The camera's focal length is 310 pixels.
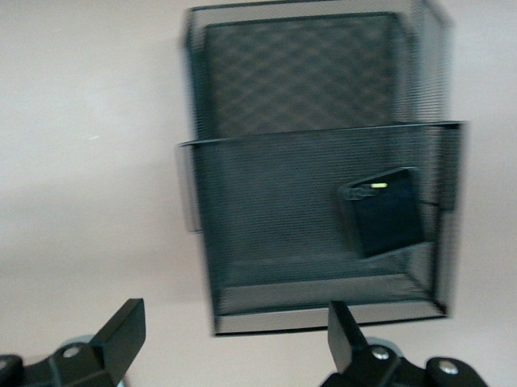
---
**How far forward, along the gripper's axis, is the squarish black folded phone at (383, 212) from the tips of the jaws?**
0.142 metres

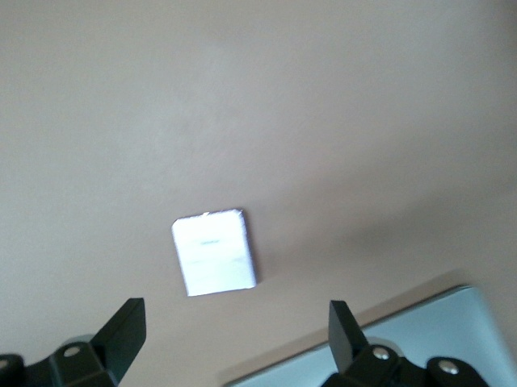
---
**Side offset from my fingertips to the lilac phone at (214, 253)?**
left 0.037 metres

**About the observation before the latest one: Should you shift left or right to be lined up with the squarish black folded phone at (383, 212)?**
right

